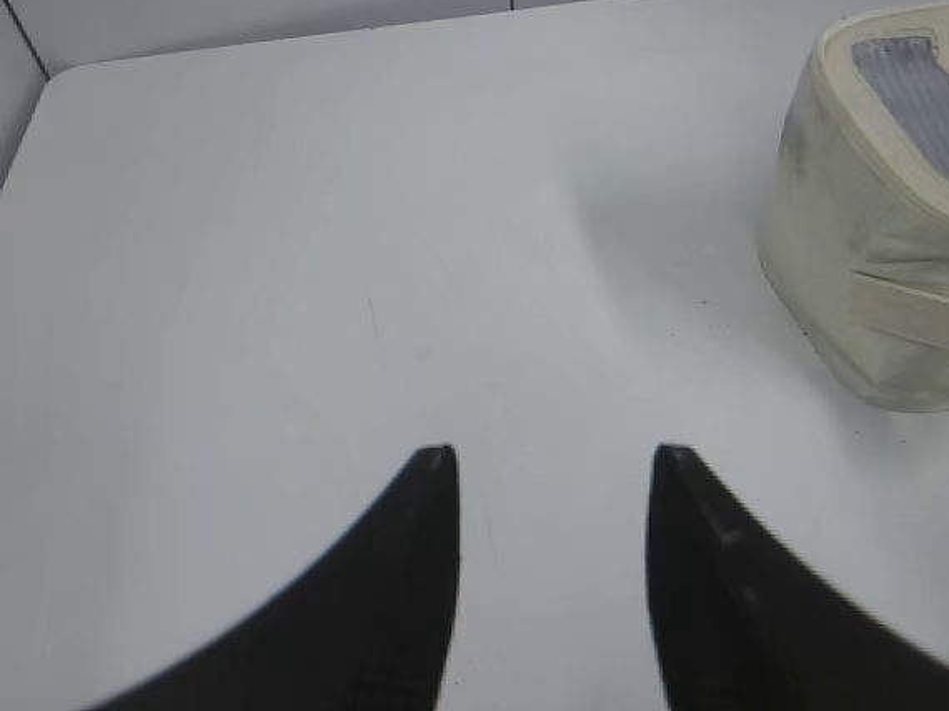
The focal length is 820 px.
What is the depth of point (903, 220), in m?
0.35
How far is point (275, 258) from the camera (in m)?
0.52
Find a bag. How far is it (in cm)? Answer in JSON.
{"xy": [908, 230], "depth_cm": 34.7}
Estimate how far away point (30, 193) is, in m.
0.57
